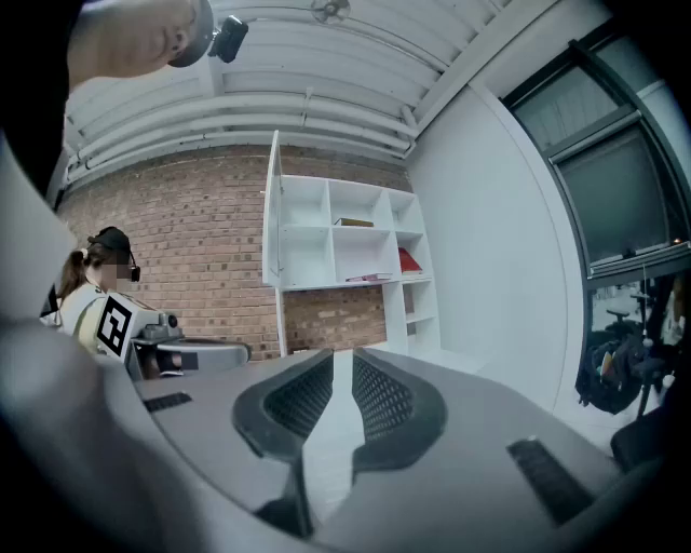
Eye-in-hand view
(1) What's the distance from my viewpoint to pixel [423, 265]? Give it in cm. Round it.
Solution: 109 cm
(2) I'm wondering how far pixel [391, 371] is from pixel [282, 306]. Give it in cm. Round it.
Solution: 103 cm
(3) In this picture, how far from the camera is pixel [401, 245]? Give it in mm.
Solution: 1240 mm
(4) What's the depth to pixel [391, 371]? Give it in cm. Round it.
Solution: 8 cm
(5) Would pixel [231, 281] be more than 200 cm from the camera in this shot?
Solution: No
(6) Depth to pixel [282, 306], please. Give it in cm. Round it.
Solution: 101 cm
